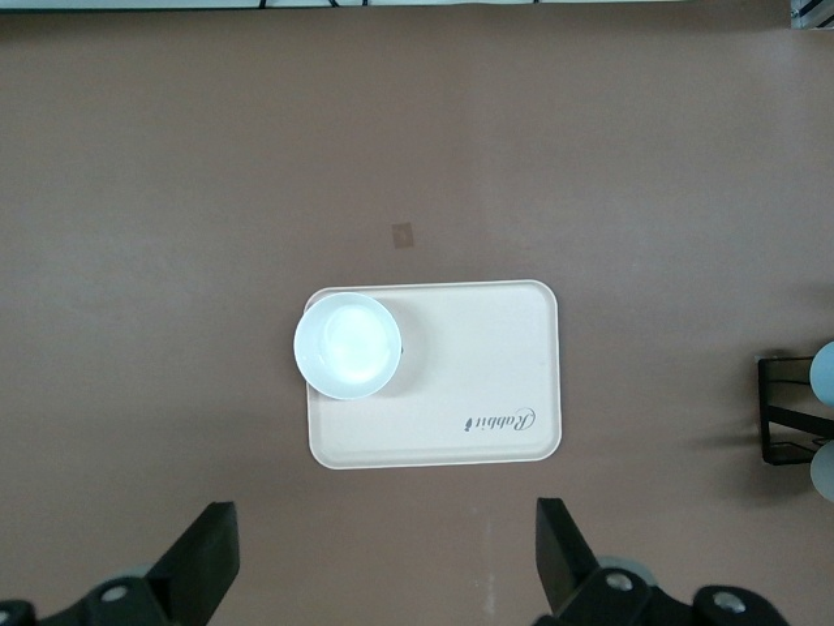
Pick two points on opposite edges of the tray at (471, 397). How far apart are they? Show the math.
Physical size ≈ 21.9 cm
Edges: (429, 285), (436, 465)
Size in pixels = √((436 - 429)² + (465 - 285)²) = 180 px
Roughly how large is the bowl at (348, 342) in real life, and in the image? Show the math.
Physical size ≈ 12.3 cm
Edges: (347, 292), (347, 399)
Size in pixels = 399 - 292 = 107 px
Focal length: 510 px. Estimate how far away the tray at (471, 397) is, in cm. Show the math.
Distance from the camera = focal length · physical size / size in pixels = 510 · 21.9 / 180 = 62.0 cm
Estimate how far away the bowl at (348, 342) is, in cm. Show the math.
Distance from the camera = focal length · physical size / size in pixels = 510 · 12.3 / 107 = 58.6 cm
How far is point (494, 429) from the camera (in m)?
0.616
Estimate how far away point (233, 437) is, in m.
0.614
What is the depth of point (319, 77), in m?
0.613
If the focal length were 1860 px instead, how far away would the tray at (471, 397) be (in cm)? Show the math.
Distance from the camera = focal length · physical size / size in pixels = 1860 · 21.9 / 180 = 226.3 cm
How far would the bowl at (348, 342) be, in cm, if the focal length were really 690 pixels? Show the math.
Distance from the camera = focal length · physical size / size in pixels = 690 · 12.3 / 107 = 79.3 cm
